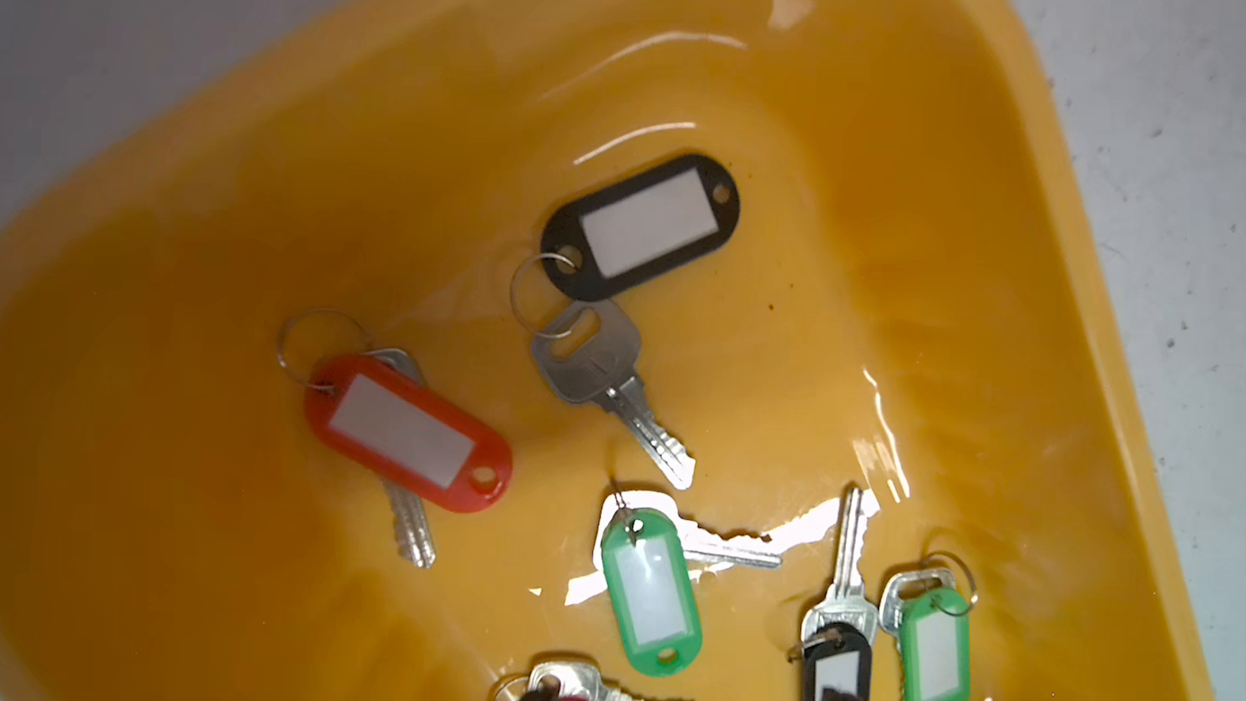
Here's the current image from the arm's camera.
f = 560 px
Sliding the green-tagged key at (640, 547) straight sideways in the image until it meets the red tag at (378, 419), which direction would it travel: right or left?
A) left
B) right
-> A) left
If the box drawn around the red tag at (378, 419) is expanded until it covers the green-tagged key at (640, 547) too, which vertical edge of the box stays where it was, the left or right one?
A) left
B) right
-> A) left
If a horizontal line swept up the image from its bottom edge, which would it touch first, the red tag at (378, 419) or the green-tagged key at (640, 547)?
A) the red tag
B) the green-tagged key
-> B) the green-tagged key
